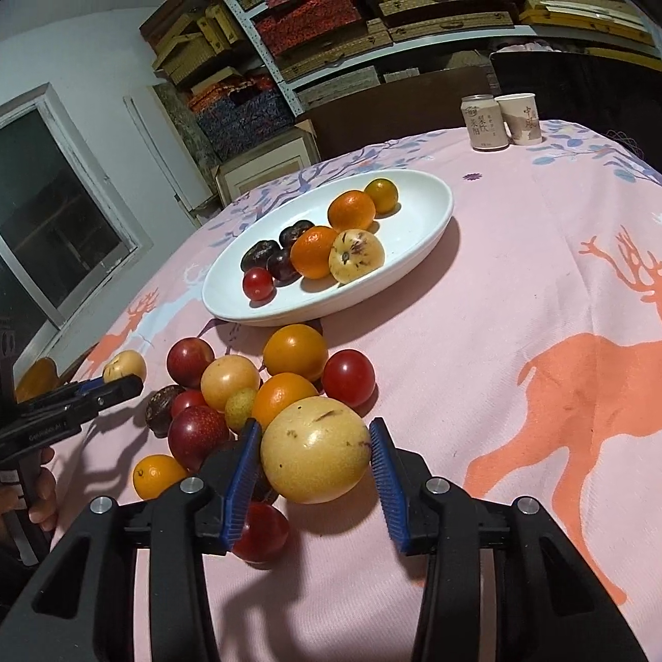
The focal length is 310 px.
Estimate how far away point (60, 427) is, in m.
0.149
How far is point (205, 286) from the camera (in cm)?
29.9
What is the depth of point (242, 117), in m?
1.322
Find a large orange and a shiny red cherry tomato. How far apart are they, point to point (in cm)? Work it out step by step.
Large orange: at (281, 389), depth ≈ 15.8 cm
Shiny red cherry tomato: at (349, 380), depth ≈ 15.6 cm
Gap across the image ≈ 3.4 cm
Depth gap = 15.8 − 15.6 = 0.2 cm
Distance = √(gap across the image² + depth gap²) = √(3.4² + 0.2²) = 3.4 cm
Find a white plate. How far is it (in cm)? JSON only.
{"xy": [411, 230], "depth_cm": 25.8}
